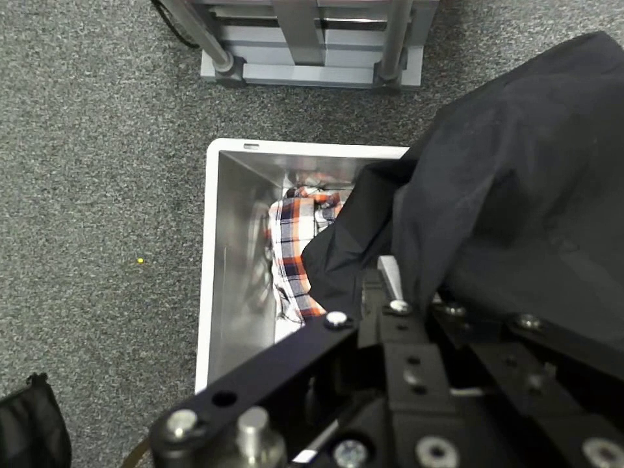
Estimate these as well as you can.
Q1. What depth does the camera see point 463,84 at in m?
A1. 1.24 metres

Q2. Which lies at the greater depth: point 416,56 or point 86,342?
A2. Point 86,342

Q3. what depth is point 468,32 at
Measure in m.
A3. 1.24 metres

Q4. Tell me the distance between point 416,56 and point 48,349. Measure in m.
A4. 1.39 metres

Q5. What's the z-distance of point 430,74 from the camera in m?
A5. 1.25 metres

